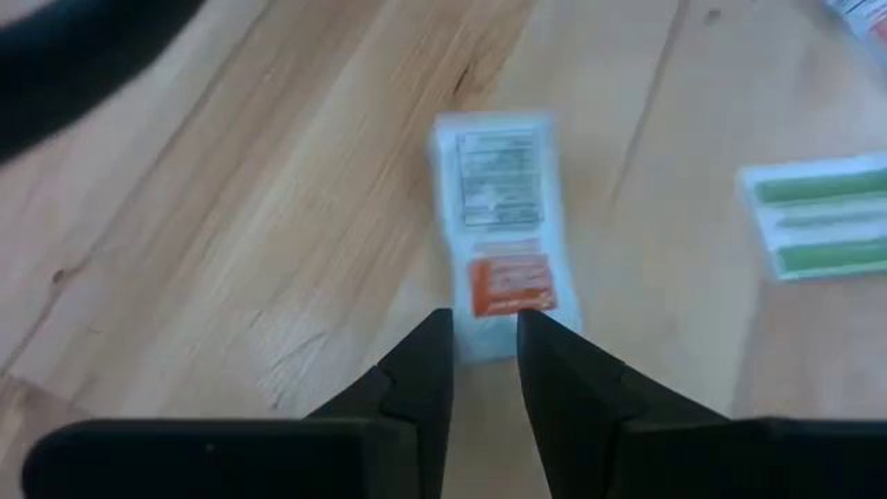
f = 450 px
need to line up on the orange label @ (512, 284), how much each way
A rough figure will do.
The offset is 1 cm to the right and 1 cm up.
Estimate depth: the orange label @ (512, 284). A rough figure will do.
Its depth is about 11 cm.
